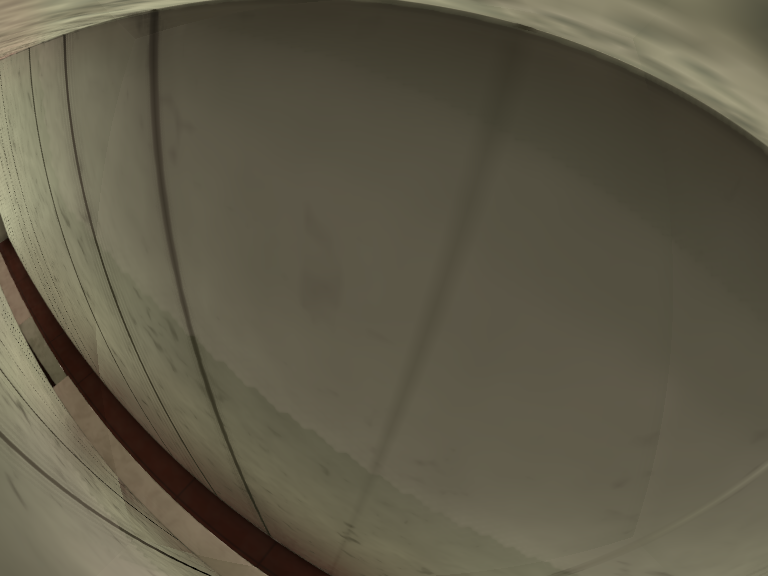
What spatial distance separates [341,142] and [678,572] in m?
0.356

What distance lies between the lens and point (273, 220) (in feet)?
0.521

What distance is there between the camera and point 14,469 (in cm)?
10.8

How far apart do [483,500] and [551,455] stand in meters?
0.073

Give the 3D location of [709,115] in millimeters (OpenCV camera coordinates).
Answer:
(86, -46, 62)

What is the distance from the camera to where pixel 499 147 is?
9.9 cm

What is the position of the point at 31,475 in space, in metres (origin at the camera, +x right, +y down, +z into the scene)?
(-0.214, 0.114, 0.128)

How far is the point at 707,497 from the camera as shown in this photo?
11.5 cm

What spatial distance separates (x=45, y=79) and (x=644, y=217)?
499 mm

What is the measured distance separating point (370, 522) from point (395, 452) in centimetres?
16.5

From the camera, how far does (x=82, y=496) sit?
0.698 feet

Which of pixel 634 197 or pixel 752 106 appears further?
pixel 634 197

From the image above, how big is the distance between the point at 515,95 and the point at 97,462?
3.006 ft

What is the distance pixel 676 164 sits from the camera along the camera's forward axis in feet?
0.244

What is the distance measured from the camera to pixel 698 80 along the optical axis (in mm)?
42

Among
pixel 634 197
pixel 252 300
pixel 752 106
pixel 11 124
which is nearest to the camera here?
pixel 752 106

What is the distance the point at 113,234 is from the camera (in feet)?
0.890

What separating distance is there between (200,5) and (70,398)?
0.638 metres

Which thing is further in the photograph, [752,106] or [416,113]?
[416,113]

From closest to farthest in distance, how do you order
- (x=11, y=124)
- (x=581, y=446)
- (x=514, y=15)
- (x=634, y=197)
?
1. (x=514, y=15)
2. (x=634, y=197)
3. (x=581, y=446)
4. (x=11, y=124)

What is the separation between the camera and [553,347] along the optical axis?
0.123m

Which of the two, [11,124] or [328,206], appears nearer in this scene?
[328,206]

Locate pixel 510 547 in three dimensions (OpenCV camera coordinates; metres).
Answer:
(0.096, 0.197, 0.220)
